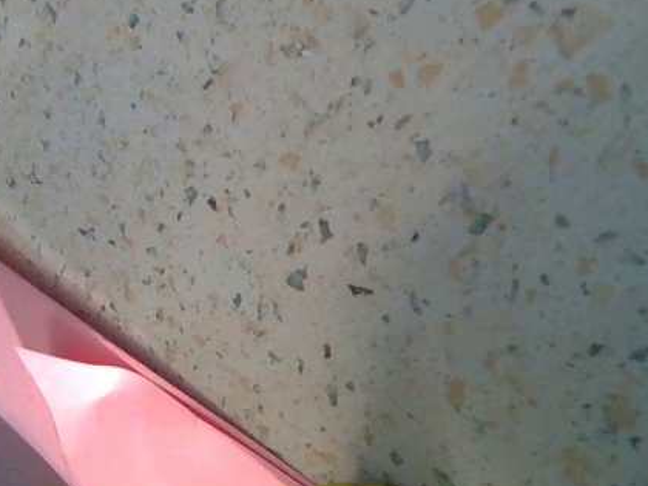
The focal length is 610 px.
The distance from the camera to point <587, 246> is 2.5 inches.
Of point <613, 238> and point <300, 74>, the more distant from the viewpoint is point <300, 74>.
Point <469, 318> is at a depth of 2.9 inches.
As the crow flies, point <614, 312> to point <469, 318> is 0.7 inches.
Between point <614, 312> and point <346, 153>, the one that comes first in depth is point <614, 312>.
The image puts point <509, 337> at a depth of 2.8 inches.
